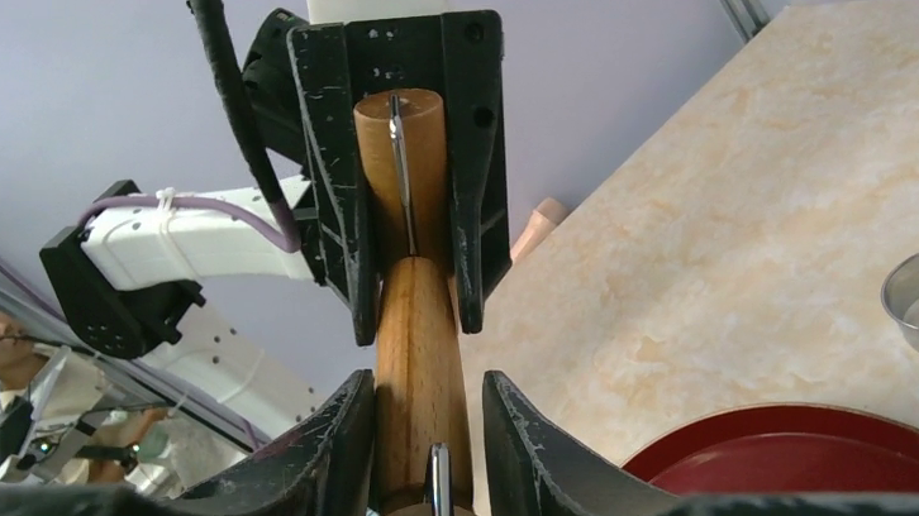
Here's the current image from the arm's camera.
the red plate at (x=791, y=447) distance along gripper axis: 87mm
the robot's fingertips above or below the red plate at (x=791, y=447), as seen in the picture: above
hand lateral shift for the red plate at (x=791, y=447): 243mm right
